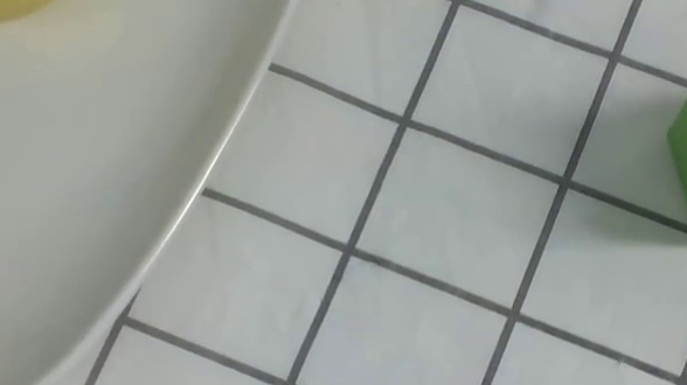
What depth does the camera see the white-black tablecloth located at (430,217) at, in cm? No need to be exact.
29
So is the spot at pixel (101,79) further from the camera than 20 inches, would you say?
no
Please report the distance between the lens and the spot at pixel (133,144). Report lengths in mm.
300
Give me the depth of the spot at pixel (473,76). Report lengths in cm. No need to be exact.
30
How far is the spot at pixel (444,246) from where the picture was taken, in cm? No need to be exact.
29
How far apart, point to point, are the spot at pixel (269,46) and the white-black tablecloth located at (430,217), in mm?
64
